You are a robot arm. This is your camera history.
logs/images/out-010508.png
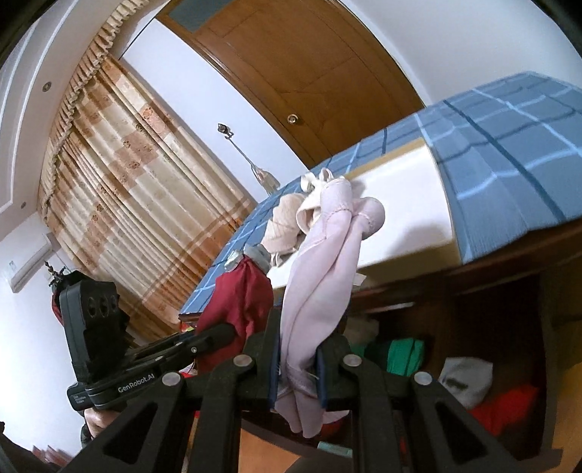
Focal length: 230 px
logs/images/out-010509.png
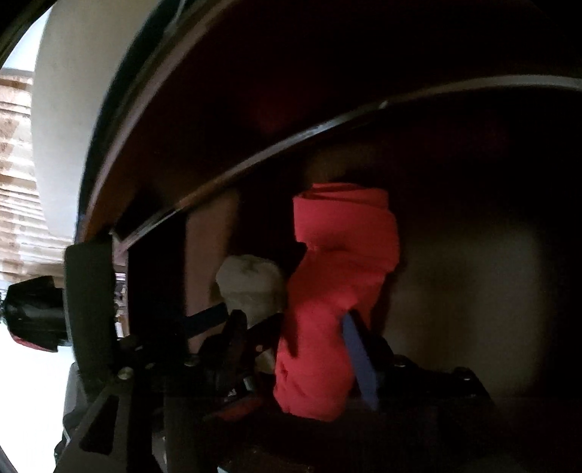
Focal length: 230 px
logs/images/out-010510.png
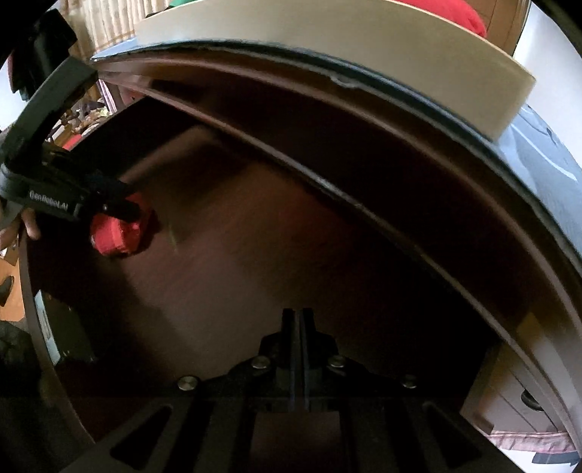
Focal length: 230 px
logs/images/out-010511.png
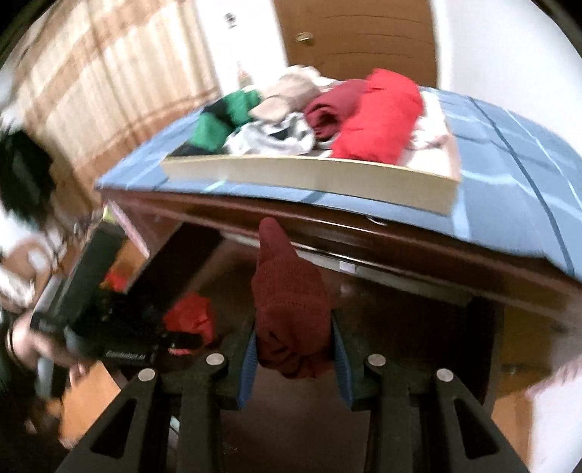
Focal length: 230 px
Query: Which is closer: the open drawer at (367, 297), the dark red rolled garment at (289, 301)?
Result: The dark red rolled garment
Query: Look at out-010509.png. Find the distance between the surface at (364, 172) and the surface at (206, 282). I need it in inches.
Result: 8.7 inches
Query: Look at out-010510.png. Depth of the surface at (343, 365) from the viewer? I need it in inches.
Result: 3.0 inches
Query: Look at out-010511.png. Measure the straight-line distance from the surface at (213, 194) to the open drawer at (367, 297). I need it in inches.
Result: 8.4 inches
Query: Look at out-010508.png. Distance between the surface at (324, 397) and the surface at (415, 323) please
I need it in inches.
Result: 11.4 inches
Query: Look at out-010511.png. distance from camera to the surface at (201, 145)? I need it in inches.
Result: 8.9 inches
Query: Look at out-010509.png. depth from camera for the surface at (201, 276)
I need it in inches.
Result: 11.1 inches
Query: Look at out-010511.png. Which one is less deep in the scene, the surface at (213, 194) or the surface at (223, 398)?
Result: The surface at (223, 398)
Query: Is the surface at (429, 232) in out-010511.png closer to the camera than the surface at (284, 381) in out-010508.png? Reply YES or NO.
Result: NO
